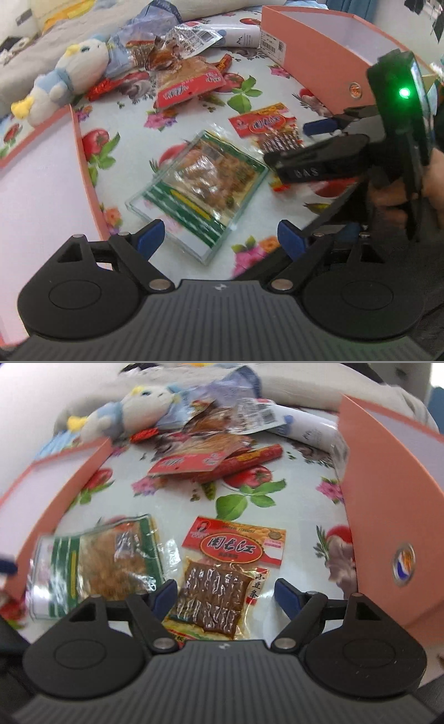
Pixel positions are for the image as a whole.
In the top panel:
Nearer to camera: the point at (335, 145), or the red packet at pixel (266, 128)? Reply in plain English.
From the camera's viewpoint, the closer of the point at (335, 145) and the red packet at pixel (266, 128) is the point at (335, 145).
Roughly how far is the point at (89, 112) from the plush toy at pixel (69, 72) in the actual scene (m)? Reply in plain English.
distance from the point at (89, 112) to the plush toy at pixel (69, 72) is roughly 0.098 meters
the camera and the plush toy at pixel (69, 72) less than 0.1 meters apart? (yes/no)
No
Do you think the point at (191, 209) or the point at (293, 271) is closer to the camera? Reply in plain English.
When the point at (191, 209) and the point at (293, 271) are compared by distance to the camera, the closer is the point at (293, 271).
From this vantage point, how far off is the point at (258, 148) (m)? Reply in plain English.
The distance between the lens and the point at (258, 148) is 0.268 meters.
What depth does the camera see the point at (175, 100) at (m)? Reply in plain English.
Relative to the camera, the point at (175, 100) sits at a depth of 0.288 meters.
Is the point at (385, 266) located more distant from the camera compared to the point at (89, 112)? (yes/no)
No
